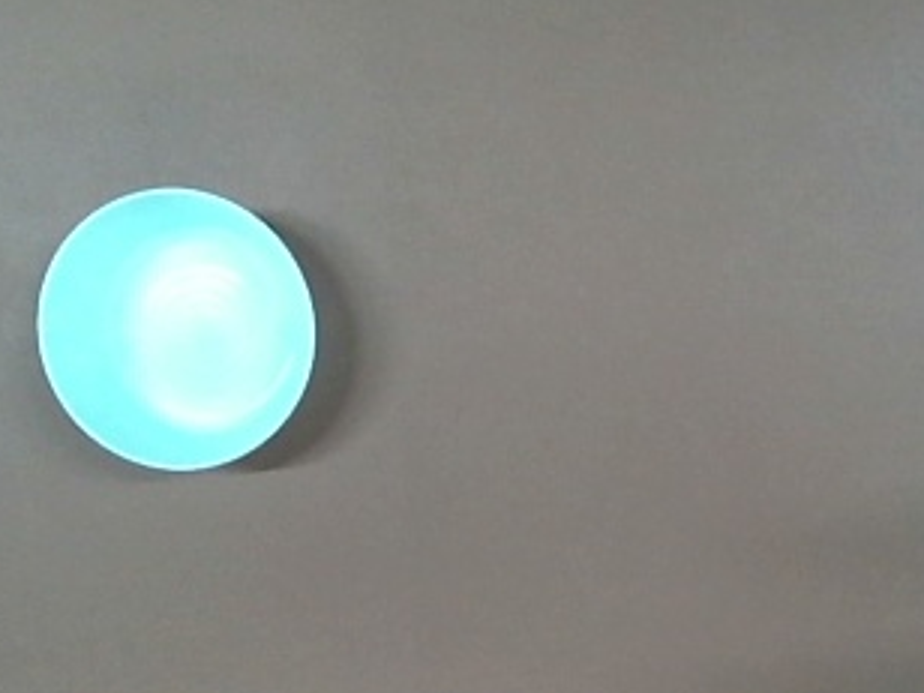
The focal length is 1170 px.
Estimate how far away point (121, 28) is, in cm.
52.0
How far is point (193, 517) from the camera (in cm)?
55.3
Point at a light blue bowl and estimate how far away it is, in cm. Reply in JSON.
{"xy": [178, 304], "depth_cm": 53.5}
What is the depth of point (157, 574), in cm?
55.7
